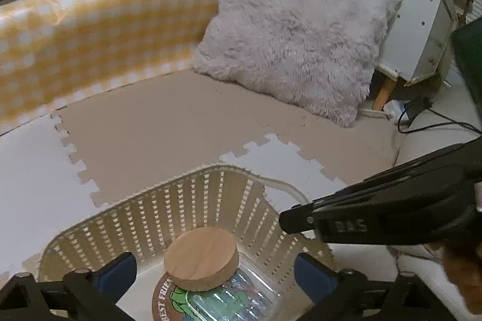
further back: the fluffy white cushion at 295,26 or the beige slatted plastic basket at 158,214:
the fluffy white cushion
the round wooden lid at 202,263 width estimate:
6.7 centimetres
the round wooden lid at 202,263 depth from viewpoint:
22.7 centimetres
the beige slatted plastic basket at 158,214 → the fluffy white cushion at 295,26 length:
40.8 centimetres
